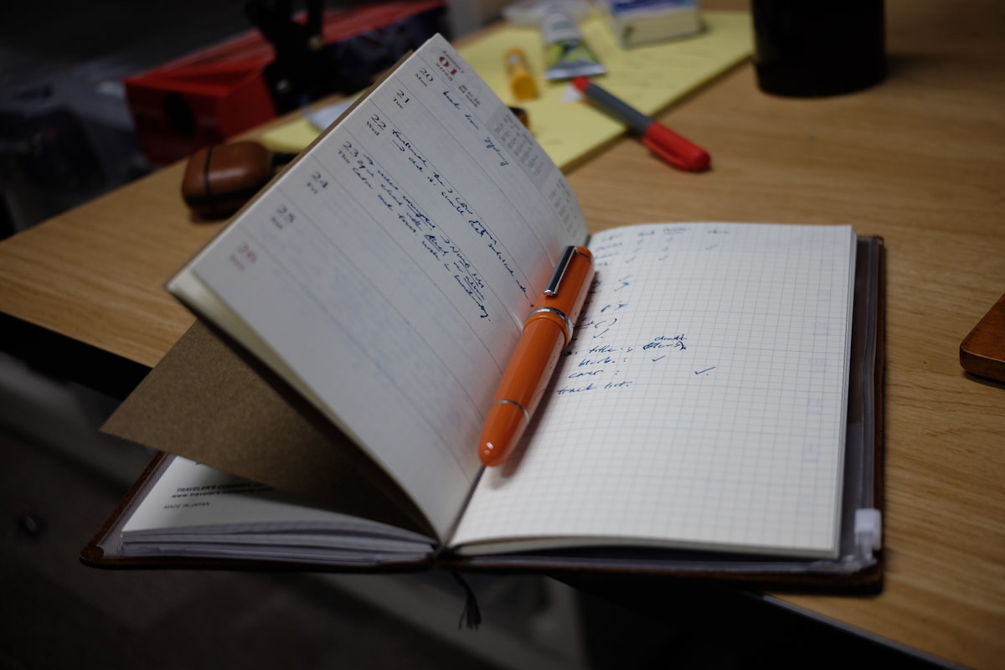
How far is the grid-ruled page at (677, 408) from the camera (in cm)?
40.7
